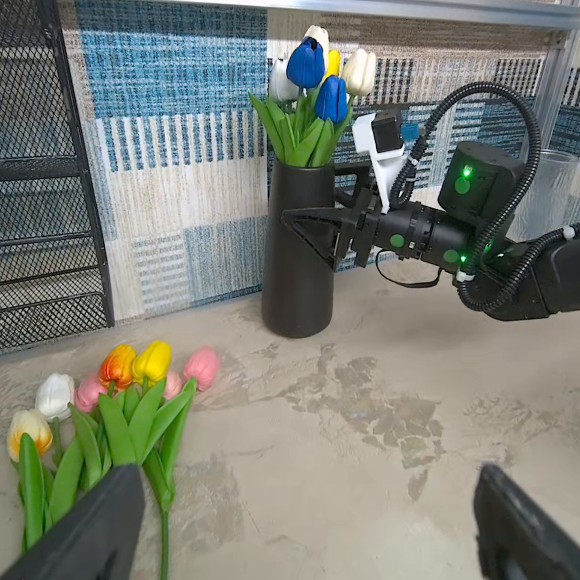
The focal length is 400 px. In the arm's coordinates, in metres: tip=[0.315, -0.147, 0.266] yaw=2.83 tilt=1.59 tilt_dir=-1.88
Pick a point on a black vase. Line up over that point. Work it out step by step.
Black vase: pixel (297, 283)
Where the gripper would land: below the picture
Error right in the picture: about 0.002 m
Error up in the picture: about 0.377 m
Picture right, in the arm's axes = (cos(yaw), sin(yaw)) = (cos(2.83), sin(2.83)) = (-0.952, 0.307)
Picture up, in the arm's axes = (-sin(yaw), cos(yaw)) = (-0.307, -0.952)
Move = error right * picture right + error up * picture up = 0.002 * (-0.952, 0.307) + 0.377 * (-0.307, -0.952) = (-0.118, -0.358) m
Goal = tip + move = (0.315, -0.147) + (-0.118, -0.358) = (0.197, -0.505) m
Length of the move = sqrt((-0.118)^2 + (-0.358)^2) = 0.377 m
Already lined up (within 0.02 m)? 0.377 >= 0.02, so no
